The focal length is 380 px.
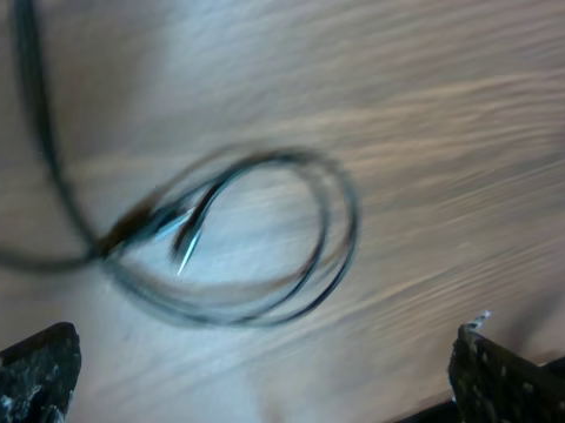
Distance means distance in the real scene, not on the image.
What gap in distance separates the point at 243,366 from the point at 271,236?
0.409ft

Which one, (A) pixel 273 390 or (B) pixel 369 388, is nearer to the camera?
(A) pixel 273 390

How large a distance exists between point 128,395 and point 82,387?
0.117 ft

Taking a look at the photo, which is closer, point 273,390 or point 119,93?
point 119,93

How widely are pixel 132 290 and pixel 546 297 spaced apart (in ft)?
1.377

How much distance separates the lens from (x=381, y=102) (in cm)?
25.3

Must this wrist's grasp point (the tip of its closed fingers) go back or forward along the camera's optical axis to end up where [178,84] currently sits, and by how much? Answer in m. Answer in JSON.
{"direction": "forward", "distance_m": 0.113}

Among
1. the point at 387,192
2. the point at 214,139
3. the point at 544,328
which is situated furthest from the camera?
the point at 544,328

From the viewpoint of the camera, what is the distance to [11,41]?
177mm

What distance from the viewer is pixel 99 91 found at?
0.198m

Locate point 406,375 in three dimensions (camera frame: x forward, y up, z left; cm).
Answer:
(40.0, -17.1, -12.9)

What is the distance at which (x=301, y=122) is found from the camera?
0.241 m

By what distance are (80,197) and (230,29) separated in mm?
128

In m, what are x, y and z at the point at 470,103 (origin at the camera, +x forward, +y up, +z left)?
(0.275, 0.076, -0.133)

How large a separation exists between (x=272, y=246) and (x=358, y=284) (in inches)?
3.57

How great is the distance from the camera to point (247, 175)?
245 millimetres

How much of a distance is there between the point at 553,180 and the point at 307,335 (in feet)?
0.828

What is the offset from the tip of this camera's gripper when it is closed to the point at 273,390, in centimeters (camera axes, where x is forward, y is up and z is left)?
(25.1, -12.9, 0.4)

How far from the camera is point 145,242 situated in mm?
243

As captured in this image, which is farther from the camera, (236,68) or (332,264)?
(332,264)

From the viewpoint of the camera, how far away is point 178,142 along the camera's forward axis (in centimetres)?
22.2

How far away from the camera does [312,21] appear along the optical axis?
0.711 ft

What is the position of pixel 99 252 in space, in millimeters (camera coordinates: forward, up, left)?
(236, -26, 115)

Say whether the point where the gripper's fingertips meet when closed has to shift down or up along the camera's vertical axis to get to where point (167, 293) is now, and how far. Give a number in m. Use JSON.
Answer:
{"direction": "down", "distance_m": 0.023}

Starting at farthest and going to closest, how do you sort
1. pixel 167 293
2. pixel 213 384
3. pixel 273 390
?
pixel 273 390
pixel 213 384
pixel 167 293

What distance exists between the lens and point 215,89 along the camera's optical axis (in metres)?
0.216

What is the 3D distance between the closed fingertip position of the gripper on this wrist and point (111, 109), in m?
0.166
